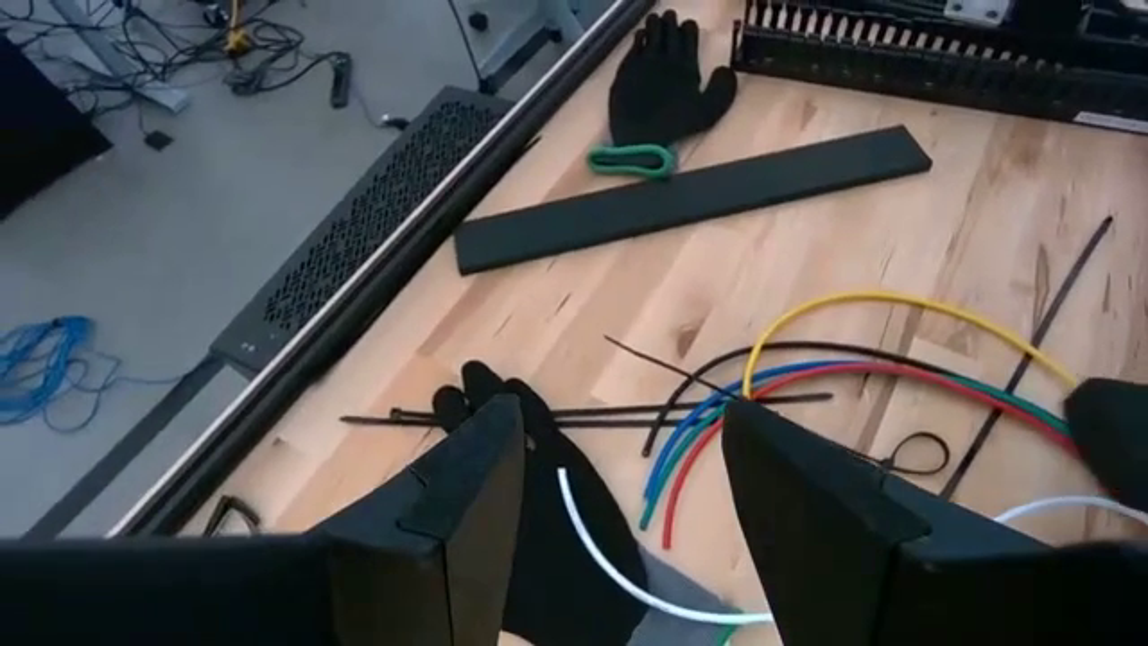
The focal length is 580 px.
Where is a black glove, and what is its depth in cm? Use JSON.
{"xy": [668, 90], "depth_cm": 54.1}
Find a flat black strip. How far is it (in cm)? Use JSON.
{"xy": [698, 189], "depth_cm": 48.6}
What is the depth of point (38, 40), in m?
2.060
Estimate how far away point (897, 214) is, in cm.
46.1
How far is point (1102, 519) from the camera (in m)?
0.331
